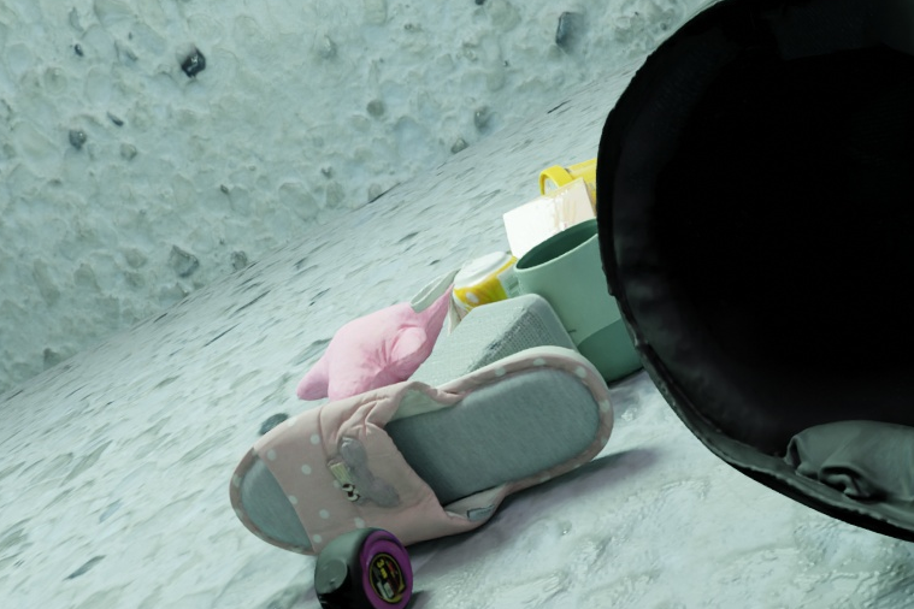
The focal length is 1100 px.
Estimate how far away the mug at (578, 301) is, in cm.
84.3
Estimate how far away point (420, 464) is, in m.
0.684
